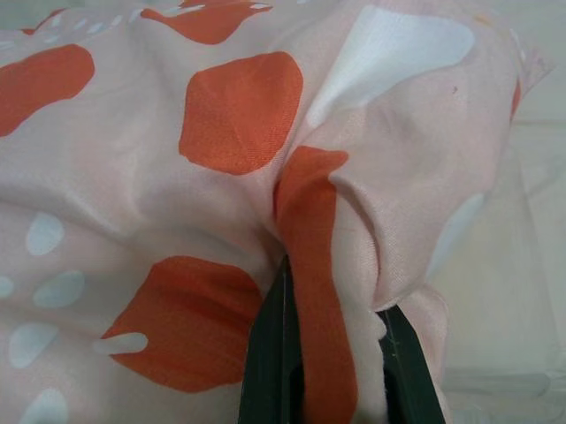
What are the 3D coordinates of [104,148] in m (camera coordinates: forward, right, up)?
(0.091, -0.046, 0.015)

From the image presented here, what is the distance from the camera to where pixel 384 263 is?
66 mm

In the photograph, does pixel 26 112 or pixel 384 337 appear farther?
pixel 26 112

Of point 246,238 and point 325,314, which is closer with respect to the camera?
point 325,314

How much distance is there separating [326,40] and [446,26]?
0.120 ft

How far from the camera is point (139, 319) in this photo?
3.93 inches

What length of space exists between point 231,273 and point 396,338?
4.8 cm

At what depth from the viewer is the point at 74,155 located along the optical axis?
8.9cm

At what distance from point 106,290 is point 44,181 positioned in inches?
1.38

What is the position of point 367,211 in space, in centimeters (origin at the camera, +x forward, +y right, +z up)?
(6.8, 1.6, -0.1)

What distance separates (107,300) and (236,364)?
42 mm

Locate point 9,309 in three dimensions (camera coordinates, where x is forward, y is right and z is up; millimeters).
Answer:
(100, -77, -29)

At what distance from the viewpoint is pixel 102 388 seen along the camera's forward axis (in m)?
0.091

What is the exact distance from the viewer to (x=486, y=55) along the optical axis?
0.335 ft

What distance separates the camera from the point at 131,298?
10.3 cm

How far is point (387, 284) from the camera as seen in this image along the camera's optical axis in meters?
0.067

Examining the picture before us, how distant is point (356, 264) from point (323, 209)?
15 mm

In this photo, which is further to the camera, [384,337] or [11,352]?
[11,352]

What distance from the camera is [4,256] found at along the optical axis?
99 millimetres

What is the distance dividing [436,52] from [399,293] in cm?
6.9

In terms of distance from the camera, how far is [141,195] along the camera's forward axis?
0.295ft
